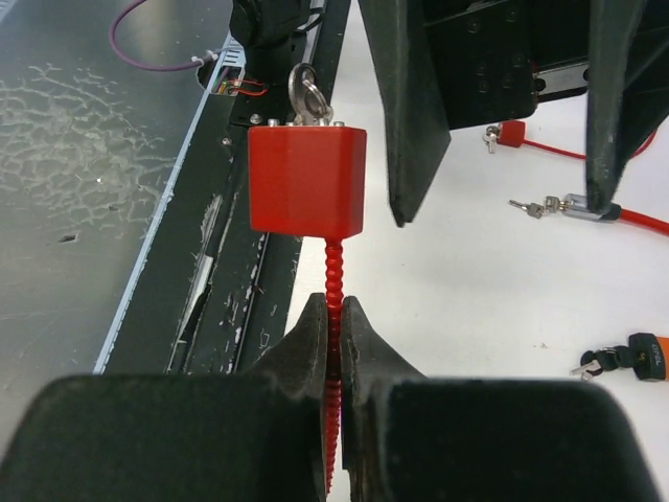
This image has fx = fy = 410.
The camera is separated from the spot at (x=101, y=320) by 16 in.
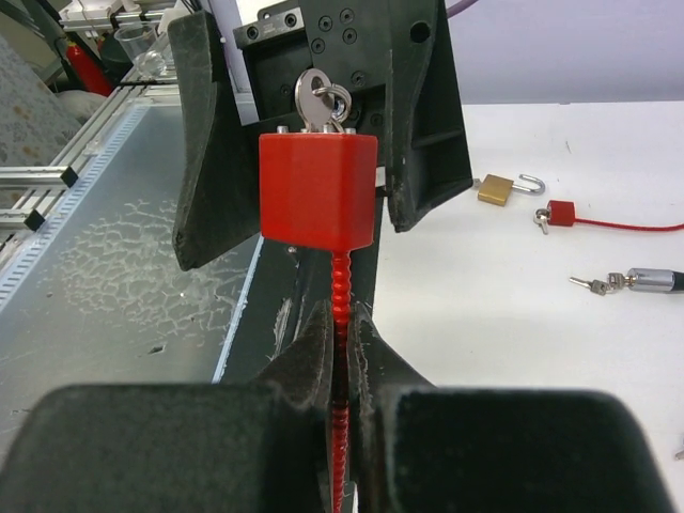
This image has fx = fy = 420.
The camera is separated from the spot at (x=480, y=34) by 29 in.
